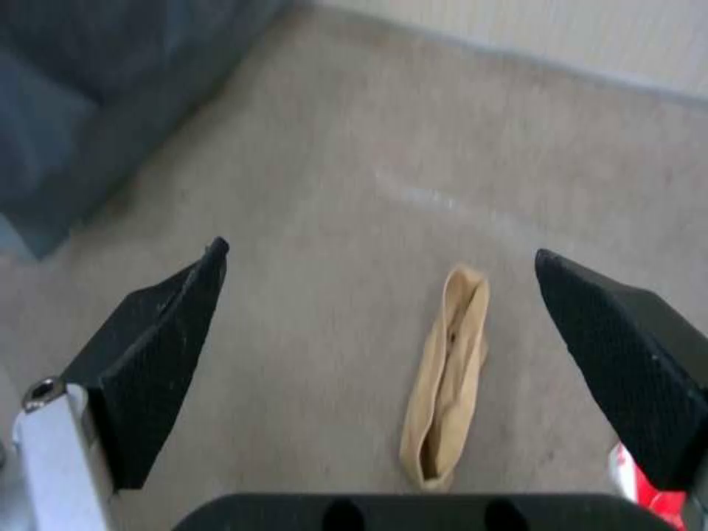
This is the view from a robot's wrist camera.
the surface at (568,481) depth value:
329 mm
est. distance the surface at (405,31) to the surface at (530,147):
351 mm
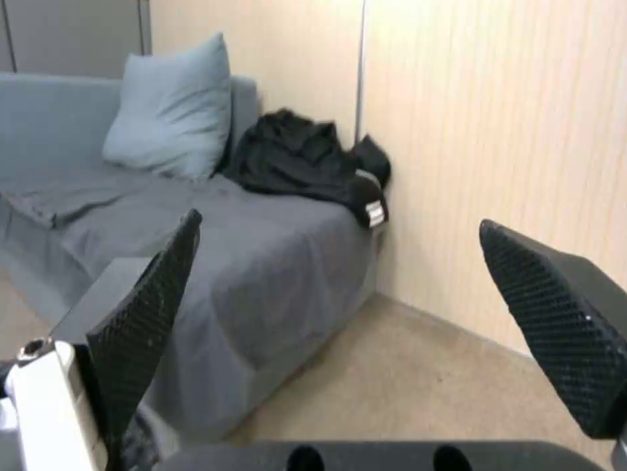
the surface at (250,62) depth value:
1344 mm
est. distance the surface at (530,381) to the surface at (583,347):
879 mm
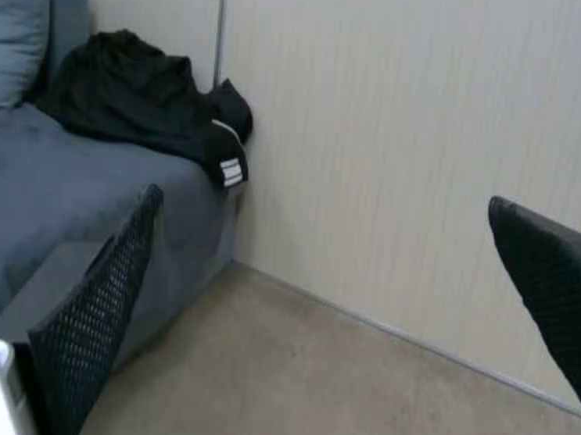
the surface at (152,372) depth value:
763 mm
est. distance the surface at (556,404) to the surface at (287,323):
641 mm
